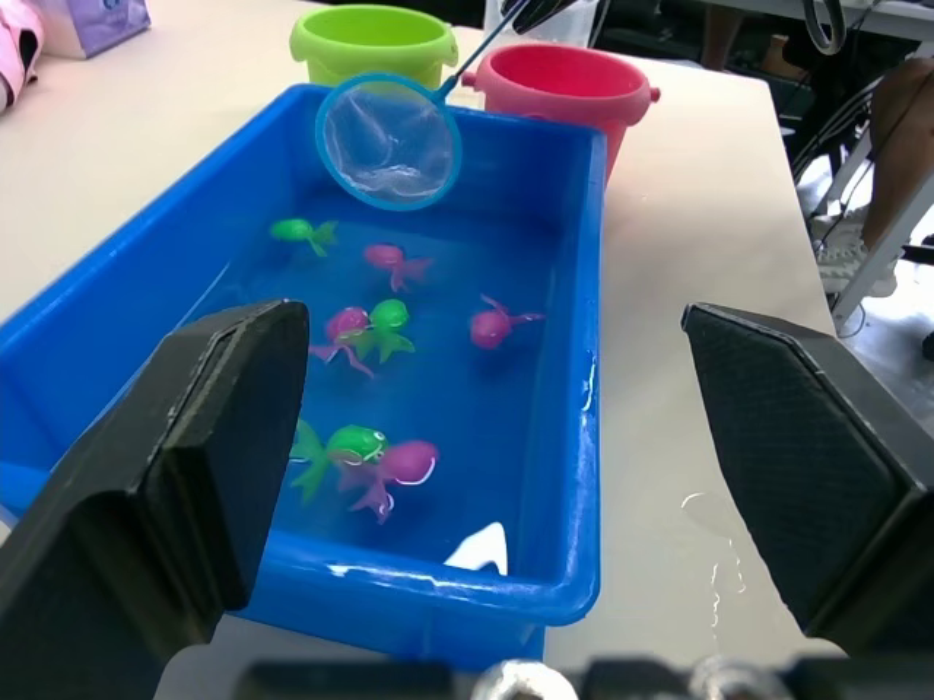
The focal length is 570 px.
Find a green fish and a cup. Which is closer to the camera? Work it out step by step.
Green fish: pixel (294, 229), depth ≈ 30.2 cm
Cup: pixel (517, 69), depth ≈ 39.3 cm
Compare the depths: 30.2 < 39.3
Answer: green fish
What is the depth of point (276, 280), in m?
0.29
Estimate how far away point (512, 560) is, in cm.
18.9
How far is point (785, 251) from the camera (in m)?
0.39
